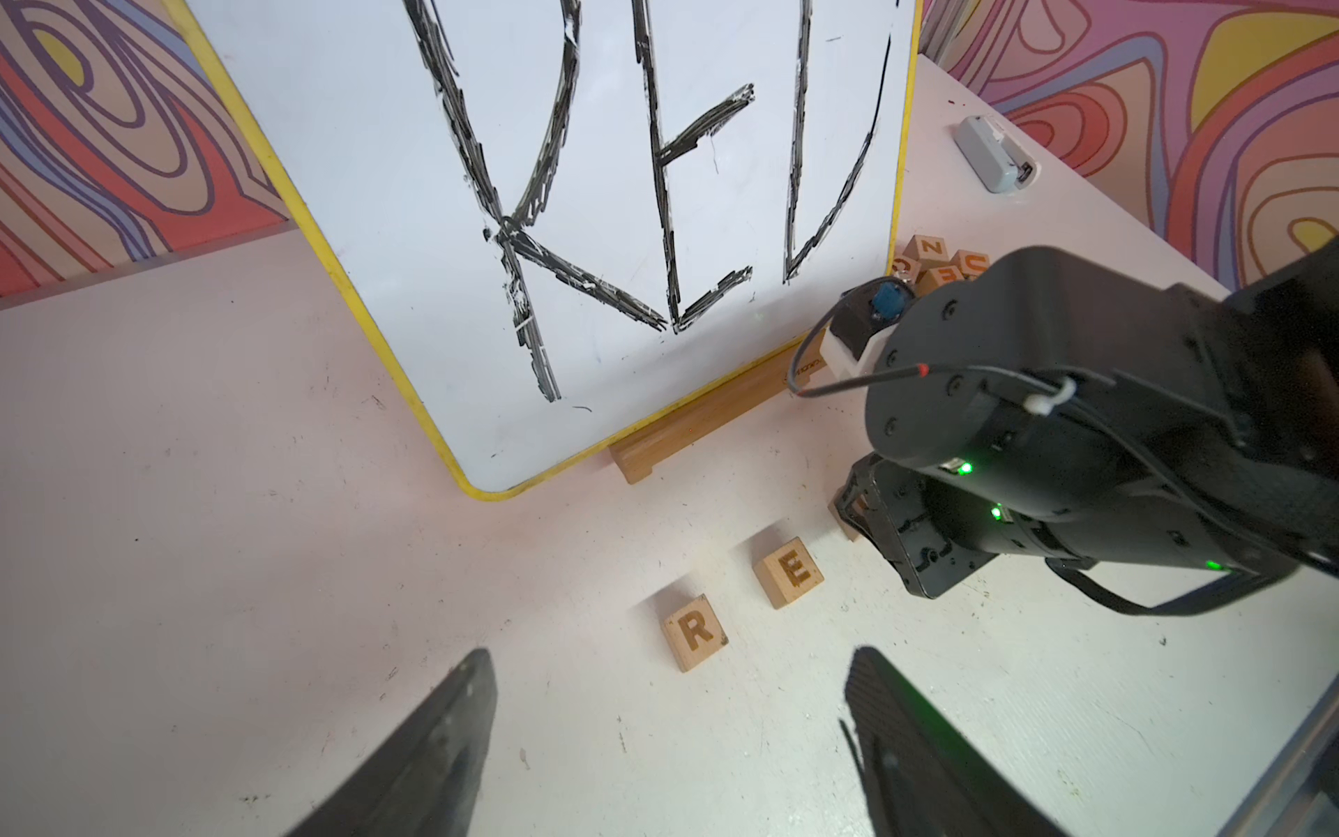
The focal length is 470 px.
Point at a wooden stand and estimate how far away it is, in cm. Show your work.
Position in the image: (755, 385)
Endpoints: (618, 466), (786, 372)
Apparent span = √((786 − 618)² + (466 − 372)²) = 193 px
Actual span ≈ 14.0 cm
Depth = focal length × actual span / apparent span = 470 × 14.0 / 193 = 34.1 cm
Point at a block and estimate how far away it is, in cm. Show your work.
Position in the image: (694, 635)
Endpoints: (670, 646), (718, 620)
Apparent span = √((718 − 670)² + (646 − 620)²) = 55 px
Actual span ≈ 3.2 cm
Depth = focal length × actual span / apparent span = 470 × 3.2 / 55 = 27.3 cm
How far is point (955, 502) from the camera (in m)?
0.225
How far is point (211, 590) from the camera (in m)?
0.297
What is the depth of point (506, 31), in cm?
18.6
